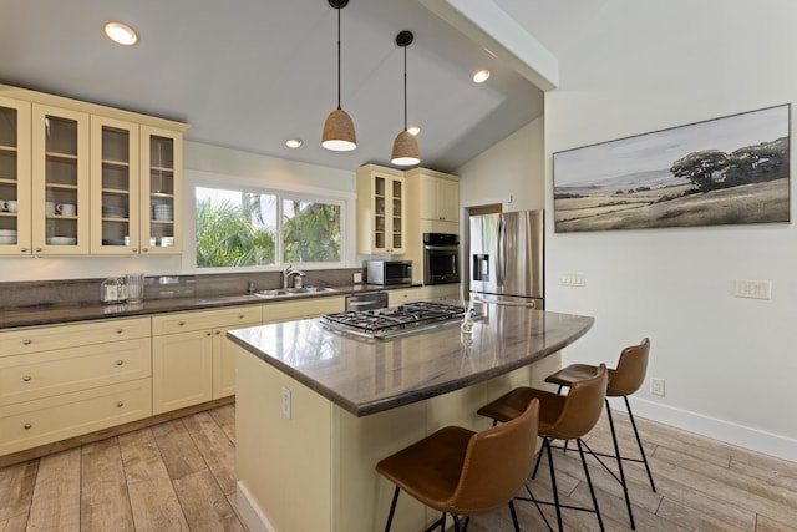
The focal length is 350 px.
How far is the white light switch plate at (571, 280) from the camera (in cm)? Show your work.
Endpoints: (559, 279), (585, 280)
True size ≈ 24.0 cm
Size in pixels = √((585 − 559)² + (280 − 279)²) = 26 px
Depth = focal length × true size / size in pixels = 350 × 24.0 / 26 = 323.1 cm
